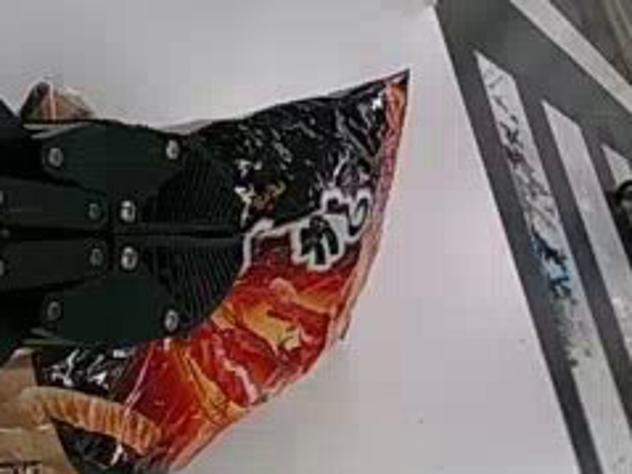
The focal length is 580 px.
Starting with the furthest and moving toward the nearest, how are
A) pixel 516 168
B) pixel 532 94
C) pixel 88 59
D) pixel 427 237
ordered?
pixel 532 94 > pixel 516 168 > pixel 427 237 > pixel 88 59

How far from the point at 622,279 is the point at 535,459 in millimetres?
3068

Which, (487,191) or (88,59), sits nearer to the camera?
(88,59)

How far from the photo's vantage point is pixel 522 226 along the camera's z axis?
2.44 m

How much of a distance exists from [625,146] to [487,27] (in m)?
2.08

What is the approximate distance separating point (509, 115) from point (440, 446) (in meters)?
2.71

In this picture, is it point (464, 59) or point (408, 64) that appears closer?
point (408, 64)

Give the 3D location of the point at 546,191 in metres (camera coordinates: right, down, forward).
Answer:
(1.166, -0.229, 2.769)

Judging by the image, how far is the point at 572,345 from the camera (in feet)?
7.55

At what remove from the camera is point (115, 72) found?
1.164ft

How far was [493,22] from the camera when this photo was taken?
326.4cm

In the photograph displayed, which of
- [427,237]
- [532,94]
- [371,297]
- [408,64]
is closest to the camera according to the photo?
[371,297]

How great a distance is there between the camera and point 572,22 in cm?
486.5

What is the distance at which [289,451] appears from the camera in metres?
0.32

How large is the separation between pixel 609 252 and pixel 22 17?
11.010 ft

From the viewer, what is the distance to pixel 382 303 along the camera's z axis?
0.42 m

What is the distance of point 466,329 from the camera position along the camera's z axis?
47.5 cm

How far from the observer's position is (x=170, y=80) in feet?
1.24

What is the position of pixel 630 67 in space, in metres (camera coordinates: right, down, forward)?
(3.617, -1.970, 6.083)

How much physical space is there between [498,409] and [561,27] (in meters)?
4.77

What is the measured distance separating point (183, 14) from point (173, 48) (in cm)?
3.5

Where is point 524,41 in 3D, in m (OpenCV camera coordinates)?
(1.350, -1.277, 3.539)

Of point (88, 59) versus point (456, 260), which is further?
point (456, 260)
